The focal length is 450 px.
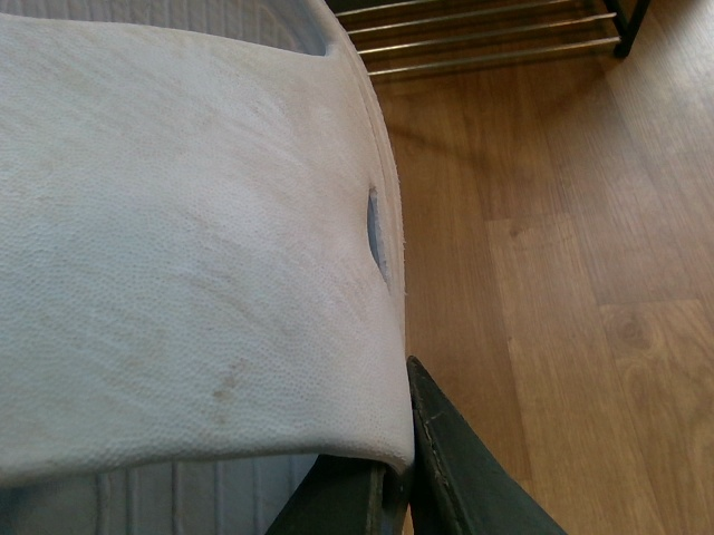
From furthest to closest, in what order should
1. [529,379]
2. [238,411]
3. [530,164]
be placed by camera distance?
[530,164], [529,379], [238,411]

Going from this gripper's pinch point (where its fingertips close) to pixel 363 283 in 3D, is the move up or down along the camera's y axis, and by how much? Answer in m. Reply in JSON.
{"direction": "up", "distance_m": 0.021}

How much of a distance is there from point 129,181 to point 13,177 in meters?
0.01

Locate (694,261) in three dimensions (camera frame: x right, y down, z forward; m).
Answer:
(0.372, -0.013, 0.485)

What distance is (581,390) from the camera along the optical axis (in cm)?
45.2

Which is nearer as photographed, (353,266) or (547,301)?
(353,266)

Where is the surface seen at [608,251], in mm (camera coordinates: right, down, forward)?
(291, -25, 512)

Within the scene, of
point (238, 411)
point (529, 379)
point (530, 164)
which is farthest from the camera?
point (530, 164)

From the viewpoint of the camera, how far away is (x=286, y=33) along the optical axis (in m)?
0.11

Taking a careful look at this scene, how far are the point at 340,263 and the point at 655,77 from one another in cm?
72.6

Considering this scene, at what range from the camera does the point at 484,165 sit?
1.928 ft

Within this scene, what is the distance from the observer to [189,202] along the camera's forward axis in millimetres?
60

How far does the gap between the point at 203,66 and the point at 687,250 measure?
57.7cm

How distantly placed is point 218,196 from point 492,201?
551 mm

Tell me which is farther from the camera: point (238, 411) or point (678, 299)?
point (678, 299)

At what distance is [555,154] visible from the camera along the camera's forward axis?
57.5 cm

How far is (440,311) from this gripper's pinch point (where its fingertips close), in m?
0.42

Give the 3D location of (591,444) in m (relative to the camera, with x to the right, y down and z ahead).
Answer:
(0.228, 0.167, 0.429)

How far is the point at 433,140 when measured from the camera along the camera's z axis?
62.0 cm

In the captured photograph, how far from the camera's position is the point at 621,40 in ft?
1.93

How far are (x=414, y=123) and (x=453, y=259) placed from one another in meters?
0.23

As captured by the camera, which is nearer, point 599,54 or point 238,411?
point 238,411

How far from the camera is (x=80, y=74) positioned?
0.217 feet

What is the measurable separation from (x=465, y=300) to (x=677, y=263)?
235 millimetres

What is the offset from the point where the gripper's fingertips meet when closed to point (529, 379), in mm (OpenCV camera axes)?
(172, 90, 364)

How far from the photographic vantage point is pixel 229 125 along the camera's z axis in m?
0.07

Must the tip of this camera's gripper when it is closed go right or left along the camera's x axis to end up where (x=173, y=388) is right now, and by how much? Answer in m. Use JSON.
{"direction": "left", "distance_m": 0.031}
